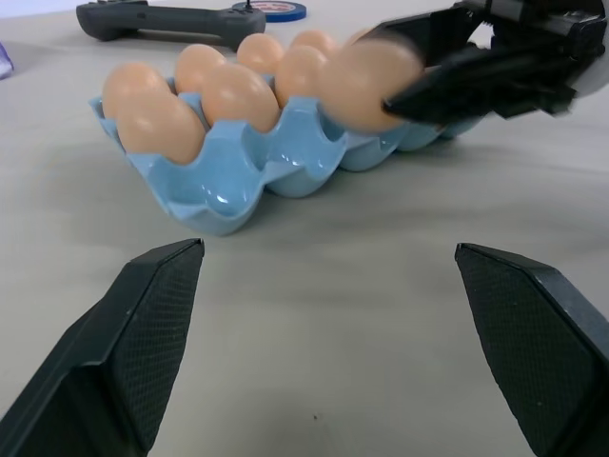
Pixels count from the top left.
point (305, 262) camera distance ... 7 inches
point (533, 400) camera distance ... 3 inches
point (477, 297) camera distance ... 4 inches
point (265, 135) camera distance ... 8 inches
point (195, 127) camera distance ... 8 inches
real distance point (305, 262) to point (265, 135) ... 3 inches
